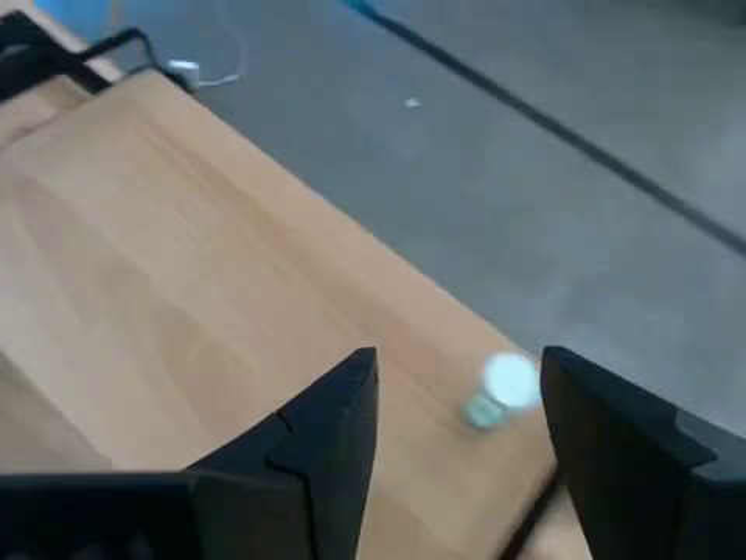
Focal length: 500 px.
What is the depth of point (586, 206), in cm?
166.9
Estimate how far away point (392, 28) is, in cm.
195.3
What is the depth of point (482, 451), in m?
0.278
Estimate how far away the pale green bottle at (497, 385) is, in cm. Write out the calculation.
Real span: about 2.7 cm
Edges: (486, 361), (511, 414)
Span in pixels = sqrt((511 - 486)^2 + (414 - 361)^2) = 59 px
Depth = focal length * real span / span in pixels = 500 * 2.7 / 59 = 22.9 cm
